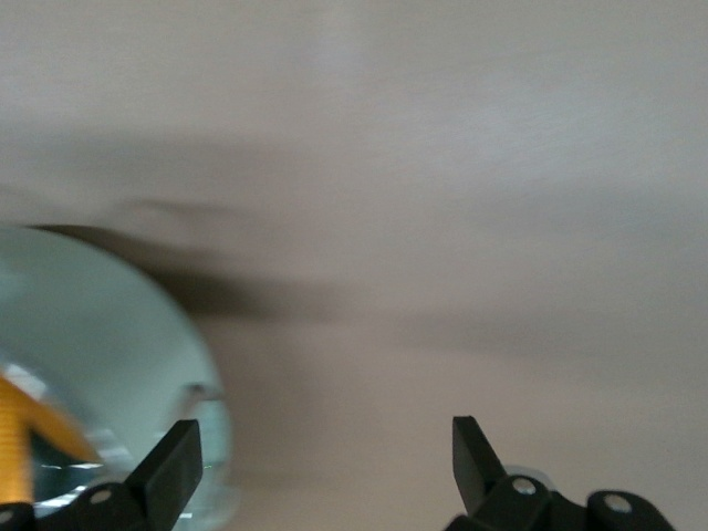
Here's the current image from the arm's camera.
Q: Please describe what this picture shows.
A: The picture shows two separated black gripper fingers above a plain greyish-beige surface, with a round, pale green, shiny object at the left edge and something orange-yellow beside the left finger.
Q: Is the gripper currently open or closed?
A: The gripper is open.
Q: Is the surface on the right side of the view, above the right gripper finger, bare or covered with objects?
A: The surface there is bare.
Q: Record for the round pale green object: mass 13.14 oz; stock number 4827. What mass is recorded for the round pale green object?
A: 13.14 oz
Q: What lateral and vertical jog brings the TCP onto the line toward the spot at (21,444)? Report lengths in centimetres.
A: Left: 17.2 cm / down: 4.5 cm.
